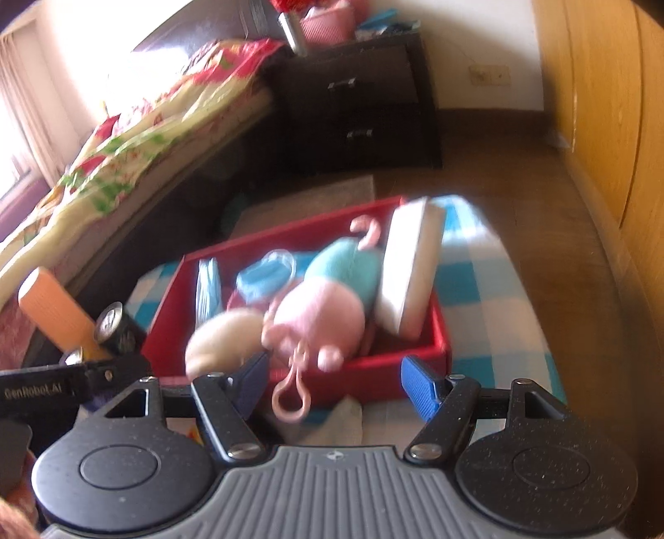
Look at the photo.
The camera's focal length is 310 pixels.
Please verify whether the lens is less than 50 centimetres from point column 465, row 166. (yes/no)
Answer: No
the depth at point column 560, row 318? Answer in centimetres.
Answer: 48.2
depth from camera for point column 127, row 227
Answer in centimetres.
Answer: 56.1
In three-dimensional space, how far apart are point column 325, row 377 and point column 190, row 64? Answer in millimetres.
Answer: 1482
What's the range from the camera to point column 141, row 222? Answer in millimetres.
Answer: 591
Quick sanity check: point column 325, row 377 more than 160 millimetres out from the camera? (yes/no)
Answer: Yes
